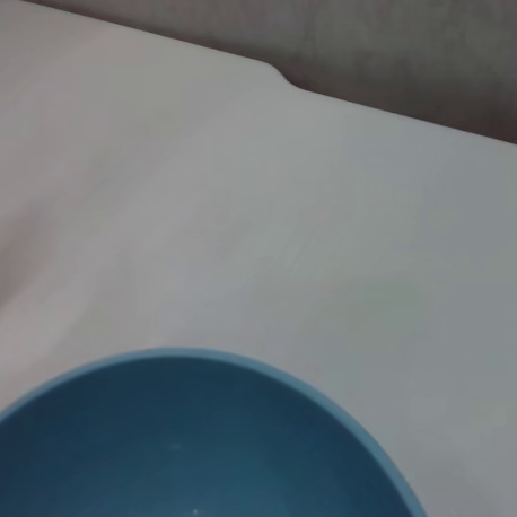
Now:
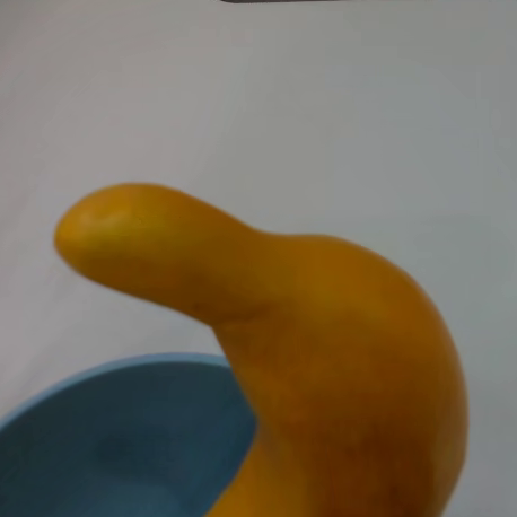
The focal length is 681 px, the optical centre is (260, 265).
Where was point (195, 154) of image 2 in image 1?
[242, 210]
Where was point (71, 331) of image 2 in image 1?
[108, 333]
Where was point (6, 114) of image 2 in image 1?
[83, 130]
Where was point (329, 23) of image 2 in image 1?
[377, 129]
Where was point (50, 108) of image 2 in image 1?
[123, 136]
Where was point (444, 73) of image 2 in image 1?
[463, 201]
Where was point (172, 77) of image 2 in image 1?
[234, 138]
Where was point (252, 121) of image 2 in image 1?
[295, 196]
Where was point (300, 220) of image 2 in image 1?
[319, 291]
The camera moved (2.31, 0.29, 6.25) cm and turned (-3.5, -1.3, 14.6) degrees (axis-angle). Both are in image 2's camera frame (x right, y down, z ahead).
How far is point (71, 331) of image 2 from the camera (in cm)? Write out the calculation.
In image 1: (108, 333)
Lens distortion: small
Corrected for the turn = (108, 333) rotated by (3.5, 1.3, -14.6) degrees = (141, 325)
Disparity in x = 141 - 71 = 70 px
Pixels from centre = 141 - 260 = -119 px
Depth = (focal length × move right - pixels from centre × move ahead) / disparity = (681 × 2.31 - (-119) × 6.25) / 70 = (1573.11 - (-743.75)) / 70 = 2316.86 / 70 = 33.1 cm
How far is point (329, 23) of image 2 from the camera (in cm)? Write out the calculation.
In image 1: (377, 129)
Lens distortion: small
Corrected for the turn = (377, 129) rotated by (3.5, 1.3, -14.6) degrees = (351, 57)
Disparity in y = 57 - 23 = 34 px
Pixels from centre = 57 - 265 = -208 px
Depth = (focal length × move down - pixels from centre × move ahead) / disparity = (681 × 0.29 - (-208) × 6.25) / 34 = (197.49 - (-1300)) / 34 = 1497.49 / 34 = 44.0 cm
